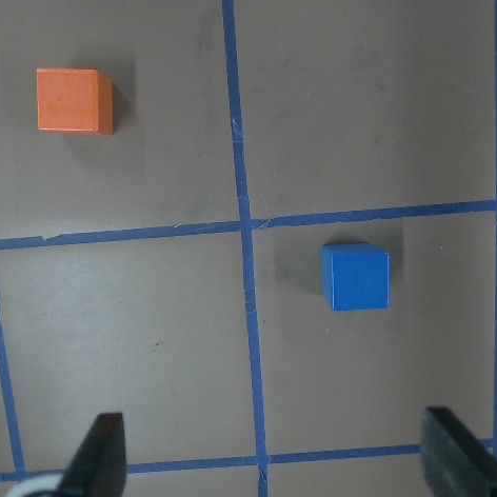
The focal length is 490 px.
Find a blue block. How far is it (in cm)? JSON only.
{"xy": [356, 270], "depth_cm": 41.2}
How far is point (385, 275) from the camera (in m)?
0.411
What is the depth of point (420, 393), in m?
0.483
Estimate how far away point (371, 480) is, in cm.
49.8
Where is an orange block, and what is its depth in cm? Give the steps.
Pixel: (74, 96)
Endpoints: (38, 101), (112, 101)
Apparent span = 112 − 38 = 74 px
Real span ≈ 6.1 cm
Distance = focal length × real span ÷ apparent span = 490 × 6.1 ÷ 74 = 40.4 cm
